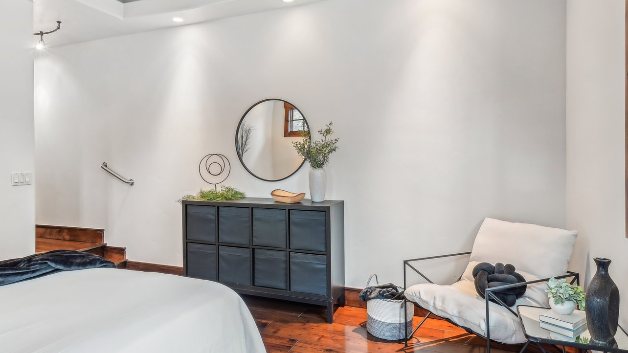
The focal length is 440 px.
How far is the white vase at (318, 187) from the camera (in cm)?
336.5
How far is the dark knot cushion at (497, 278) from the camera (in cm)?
234.6
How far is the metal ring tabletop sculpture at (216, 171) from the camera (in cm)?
400.8
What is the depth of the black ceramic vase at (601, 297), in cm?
167.4
